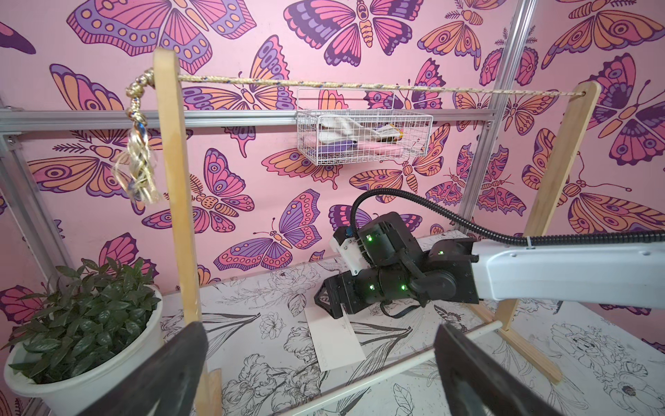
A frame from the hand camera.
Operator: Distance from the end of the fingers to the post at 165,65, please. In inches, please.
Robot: about 6.7in
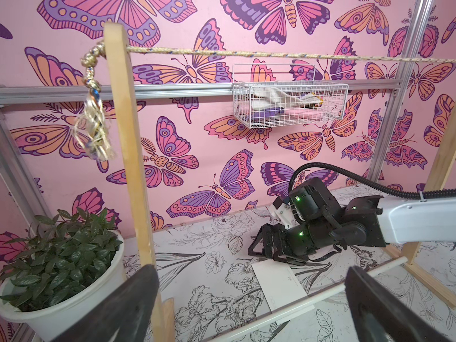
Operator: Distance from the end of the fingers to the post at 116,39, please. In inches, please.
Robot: about 6.6in
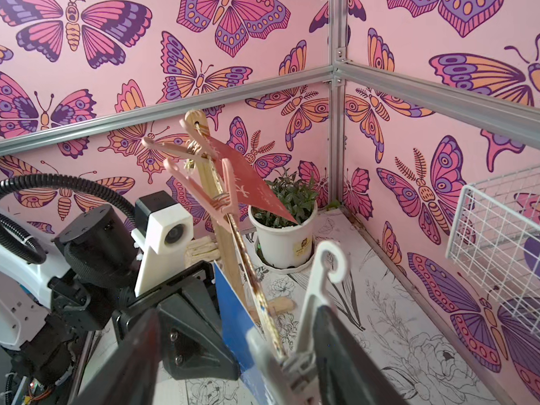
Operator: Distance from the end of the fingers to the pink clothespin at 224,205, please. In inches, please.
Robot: about 4.9in
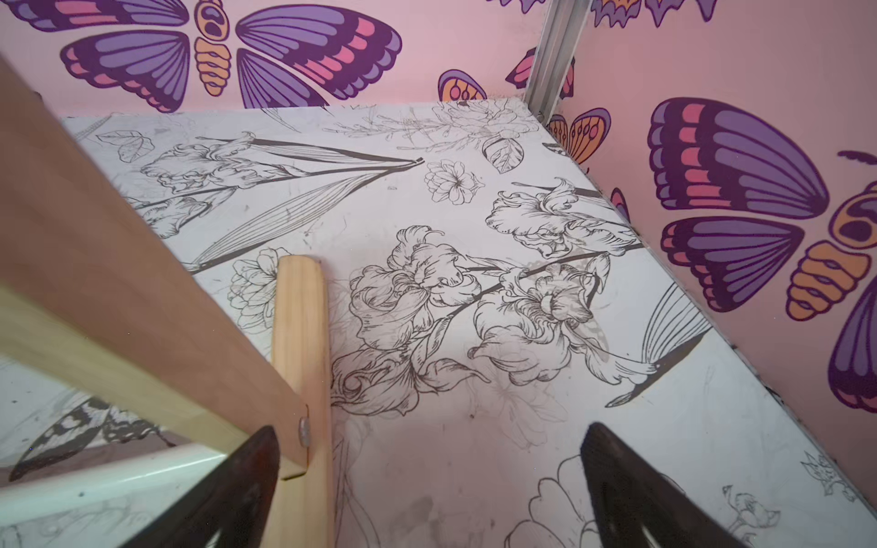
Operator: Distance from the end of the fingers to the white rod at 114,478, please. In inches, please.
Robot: about 5.3in
